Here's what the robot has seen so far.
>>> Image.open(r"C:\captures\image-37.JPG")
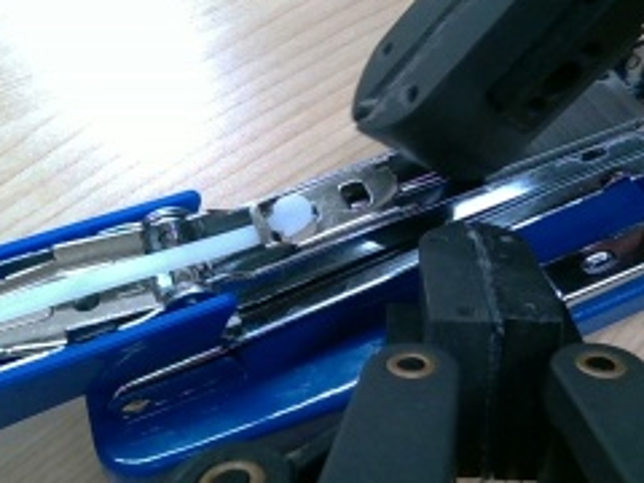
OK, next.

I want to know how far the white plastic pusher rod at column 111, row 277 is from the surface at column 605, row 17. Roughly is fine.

8 cm.

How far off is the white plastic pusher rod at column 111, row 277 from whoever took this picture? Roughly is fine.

10 cm.

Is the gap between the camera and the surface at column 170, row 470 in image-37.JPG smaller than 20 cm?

Yep.

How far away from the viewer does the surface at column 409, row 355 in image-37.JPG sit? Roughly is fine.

6 cm.

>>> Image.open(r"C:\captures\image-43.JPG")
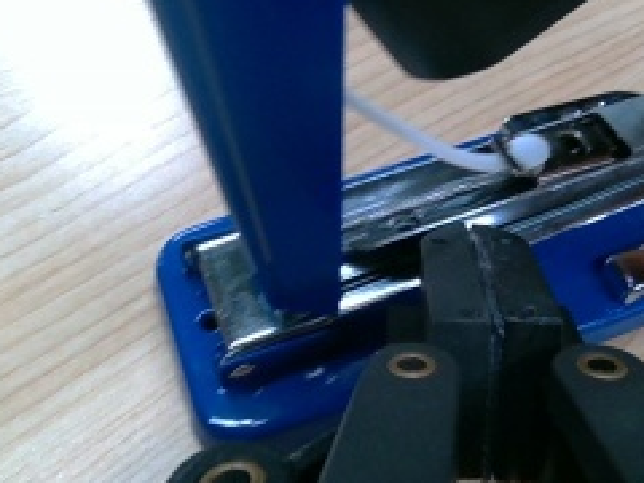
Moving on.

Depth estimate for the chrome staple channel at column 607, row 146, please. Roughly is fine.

11 cm.

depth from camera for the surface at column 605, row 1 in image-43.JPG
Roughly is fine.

20 cm.

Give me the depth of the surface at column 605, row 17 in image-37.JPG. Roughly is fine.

7 cm.

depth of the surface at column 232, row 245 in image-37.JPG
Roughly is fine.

10 cm.

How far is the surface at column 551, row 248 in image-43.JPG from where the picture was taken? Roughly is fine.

12 cm.

